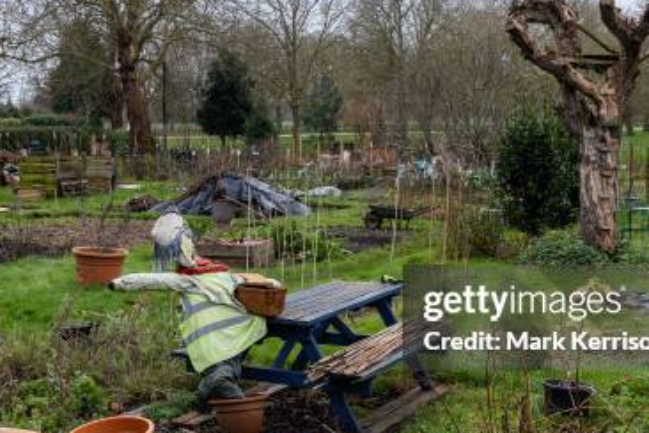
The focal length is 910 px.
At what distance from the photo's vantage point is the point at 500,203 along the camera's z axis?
1185cm

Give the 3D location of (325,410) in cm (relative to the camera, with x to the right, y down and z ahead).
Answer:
(0, 119, 565)

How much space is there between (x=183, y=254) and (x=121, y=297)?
344cm

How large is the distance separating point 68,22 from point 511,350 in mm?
22464

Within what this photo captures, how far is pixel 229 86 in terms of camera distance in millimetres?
30493

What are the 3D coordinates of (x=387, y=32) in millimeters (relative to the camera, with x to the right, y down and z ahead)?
(2694, -7865, 39095)

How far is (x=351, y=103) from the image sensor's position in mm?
40750

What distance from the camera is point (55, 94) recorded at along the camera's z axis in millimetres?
36710

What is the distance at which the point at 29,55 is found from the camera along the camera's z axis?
83.6 ft

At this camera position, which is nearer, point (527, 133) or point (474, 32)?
point (527, 133)

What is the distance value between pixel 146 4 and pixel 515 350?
21.7 meters

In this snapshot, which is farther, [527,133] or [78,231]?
[78,231]

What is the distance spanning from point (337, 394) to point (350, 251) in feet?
21.5

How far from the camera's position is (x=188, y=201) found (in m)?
16.0

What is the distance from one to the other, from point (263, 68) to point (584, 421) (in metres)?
33.3

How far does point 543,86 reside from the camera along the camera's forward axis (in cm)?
1892

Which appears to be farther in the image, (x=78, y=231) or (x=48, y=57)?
(x=48, y=57)

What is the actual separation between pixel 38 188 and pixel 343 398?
51.0 ft

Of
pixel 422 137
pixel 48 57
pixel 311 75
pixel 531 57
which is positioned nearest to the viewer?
pixel 531 57

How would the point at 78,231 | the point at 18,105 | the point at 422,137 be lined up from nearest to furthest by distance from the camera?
1. the point at 78,231
2. the point at 422,137
3. the point at 18,105

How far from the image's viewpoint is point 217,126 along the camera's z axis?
30.8 meters

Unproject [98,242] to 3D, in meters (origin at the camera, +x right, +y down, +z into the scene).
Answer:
(-2.85, 0.32, 11.49)

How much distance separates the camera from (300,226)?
39.9 feet
